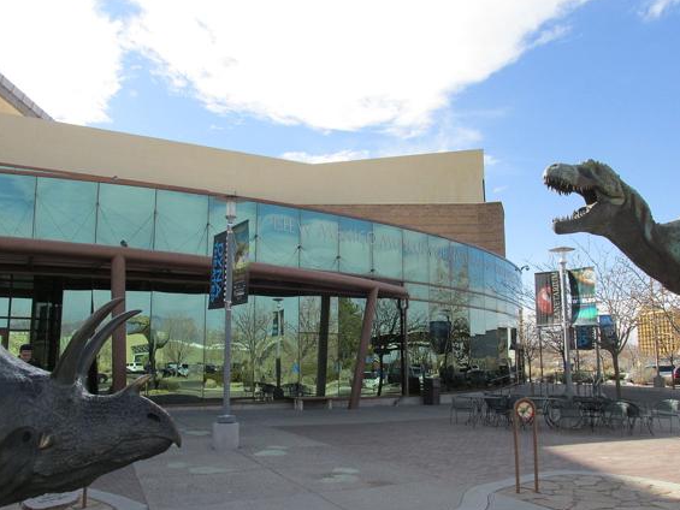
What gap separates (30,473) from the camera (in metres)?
2.38

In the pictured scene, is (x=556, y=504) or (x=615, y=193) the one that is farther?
(x=556, y=504)

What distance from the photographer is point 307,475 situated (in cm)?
847

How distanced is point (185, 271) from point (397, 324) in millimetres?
10031

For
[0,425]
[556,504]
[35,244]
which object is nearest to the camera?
[0,425]

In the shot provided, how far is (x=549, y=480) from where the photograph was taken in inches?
332

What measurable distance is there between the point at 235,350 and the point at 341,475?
11088mm

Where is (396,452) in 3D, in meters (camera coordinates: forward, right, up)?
(10.80, 1.06, -3.72)

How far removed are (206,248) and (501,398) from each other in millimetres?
9342

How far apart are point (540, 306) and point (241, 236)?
41.0ft

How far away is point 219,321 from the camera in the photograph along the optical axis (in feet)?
61.2

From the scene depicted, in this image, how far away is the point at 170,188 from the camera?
1635cm

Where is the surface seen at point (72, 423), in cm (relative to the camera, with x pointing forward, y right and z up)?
(245, -116, -73)

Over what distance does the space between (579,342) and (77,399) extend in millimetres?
29438

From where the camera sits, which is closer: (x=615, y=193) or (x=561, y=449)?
(x=615, y=193)

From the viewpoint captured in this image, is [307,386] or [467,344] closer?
[307,386]

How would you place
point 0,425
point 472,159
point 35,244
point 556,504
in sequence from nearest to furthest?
1. point 0,425
2. point 556,504
3. point 35,244
4. point 472,159

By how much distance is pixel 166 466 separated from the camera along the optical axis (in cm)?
900

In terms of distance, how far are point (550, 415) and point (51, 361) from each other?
1503 centimetres

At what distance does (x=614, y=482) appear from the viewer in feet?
27.4

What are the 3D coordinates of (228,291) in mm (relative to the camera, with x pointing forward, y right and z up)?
(11855, -2327, -763)

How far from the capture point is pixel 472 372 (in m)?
26.6

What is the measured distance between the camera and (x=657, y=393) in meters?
30.5
